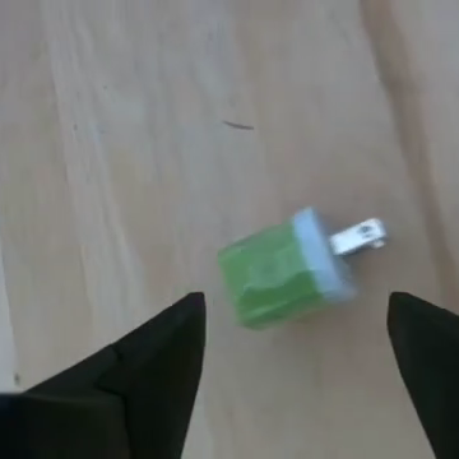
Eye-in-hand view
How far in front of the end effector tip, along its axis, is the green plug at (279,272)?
15 mm
